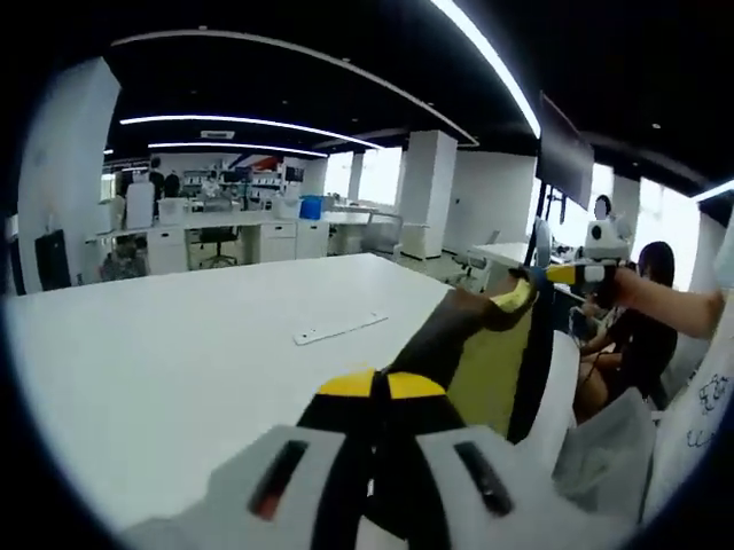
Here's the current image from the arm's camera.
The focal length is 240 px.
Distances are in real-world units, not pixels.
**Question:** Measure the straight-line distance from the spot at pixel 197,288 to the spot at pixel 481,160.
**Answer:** They're about 564.8 cm apart.

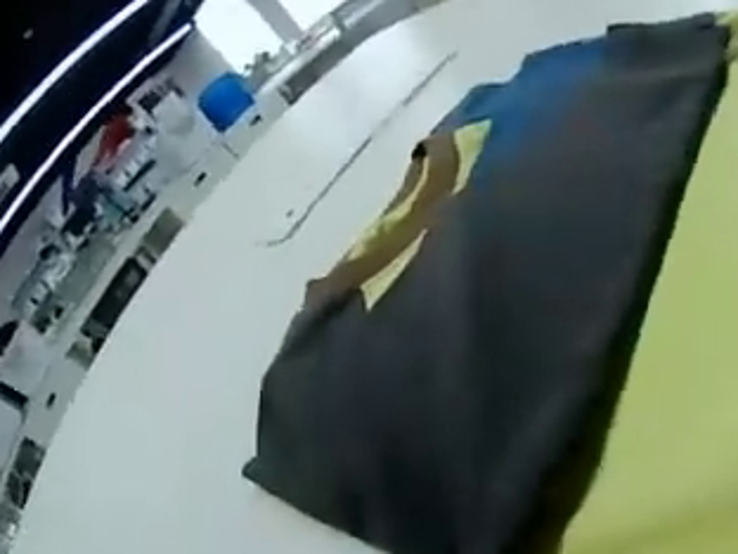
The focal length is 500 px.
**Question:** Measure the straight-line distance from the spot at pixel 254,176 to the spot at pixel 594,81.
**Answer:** They're about 59.4 cm apart.

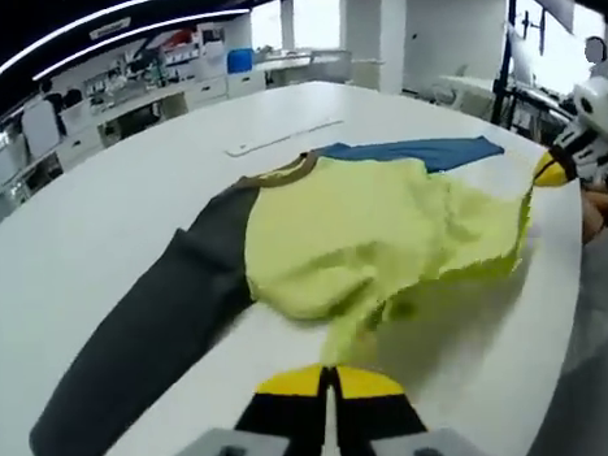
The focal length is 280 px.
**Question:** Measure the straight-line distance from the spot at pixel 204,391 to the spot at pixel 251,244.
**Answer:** They're about 16.0 cm apart.

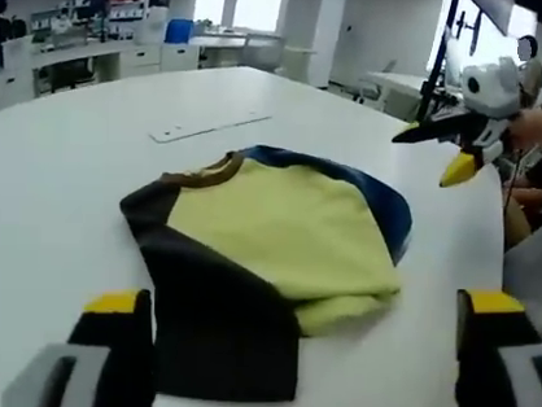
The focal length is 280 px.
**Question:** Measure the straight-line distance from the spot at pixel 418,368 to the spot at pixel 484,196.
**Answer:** They're about 46.6 cm apart.

